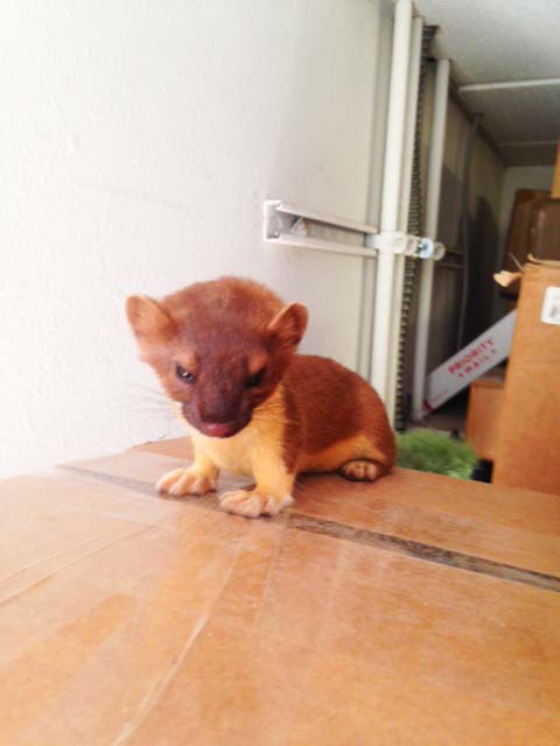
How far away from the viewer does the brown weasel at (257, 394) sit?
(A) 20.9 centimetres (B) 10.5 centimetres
(A)
